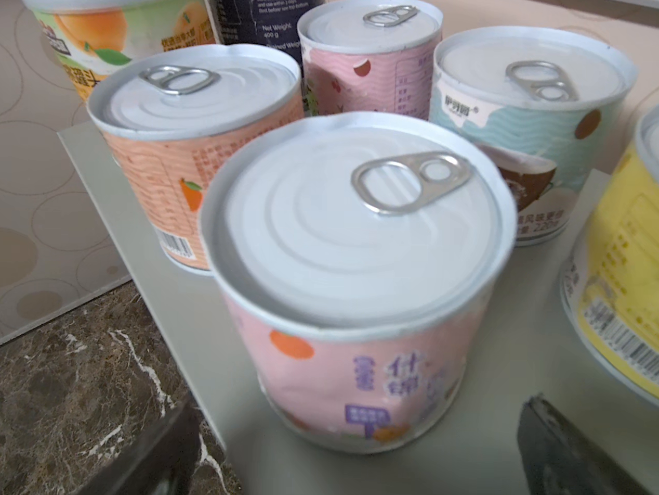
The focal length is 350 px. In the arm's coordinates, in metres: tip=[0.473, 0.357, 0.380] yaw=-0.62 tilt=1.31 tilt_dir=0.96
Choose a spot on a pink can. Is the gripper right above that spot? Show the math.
Pink can: pixel (358, 214)
Where the gripper would land: (356, 419)
Error right in the image ≈ 0.001 m
Error up in the image ≈ 0.026 m
Image right, in the arm's axes = (cos(yaw), sin(yaw)) = (cos(-0.62), sin(-0.62)) = (0.814, -0.581)
Image up, in the arm's axes = (-sin(yaw), cos(yaw)) = (0.581, 0.814)
Move = error right × image right + error up × image up = 0.001 × (0.814, -0.581) + 0.026 × (0.581, 0.814) = (0.016, 0.021) m
New position = tip + move = (0.473, 0.357) + (0.016, 0.021) = (0.489, 0.378) m
Length of the move = √(0.016² + 0.021²) = 0.026 m
Lined up (within 0.02 m)? 0.026 ≥ 0.02, so no
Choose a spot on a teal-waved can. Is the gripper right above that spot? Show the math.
Teal-waved can: pixel (532, 88)
Where the gripper would land: (356, 419)
Error right in the image ≈ 0.064 m
Error up in the image ≈ 0.085 m
Image right, in the arm's axes = (cos(yaw), sin(yaw)) = (cos(-0.62), sin(-0.62)) = (0.814, -0.581)
Image up, in the arm's axes = (-sin(yaw), cos(yaw)) = (0.581, 0.814)
Move = error right × image right + error up × image up = 0.064 × (0.814, -0.581) + 0.085 × (0.581, 0.814) = (0.101, 0.032) m
New position = tip + move = (0.473, 0.357) + (0.101, 0.032) = (0.574, 0.389) m
Length of the move = √(0.101² + 0.032²) = 0.106 m
Lined up (within 0.02 m)? 0.106 ≥ 0.02, so no
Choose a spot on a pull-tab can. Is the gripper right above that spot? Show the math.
Pull-tab can: pixel (185, 103)
Where the gripper would land: (356, 419)
Error right in the image ≈ -0.059 m
Error up in the image ≈ 0.079 m
Image right, in the arm's axes = (cos(yaw), sin(yaw)) = (cos(-0.62), sin(-0.62)) = (0.814, -0.581)
Image up, in the arm's axes = (-sin(yaw), cos(yaw)) = (0.581, 0.814)
Move = error right × image right + error up × image up = -0.059 × (0.814, -0.581) + 0.079 × (0.581, 0.814) = (-0.002, 0.099) m
New position = tip + move = (0.473, 0.357) + (-0.002, 0.099) = (0.471, 0.456) m
Length of the move = √((-0.002)² + 0.099²) = 0.099 m
Lined up (within 0.02 m)? 0.099 ≥ 0.02, so no
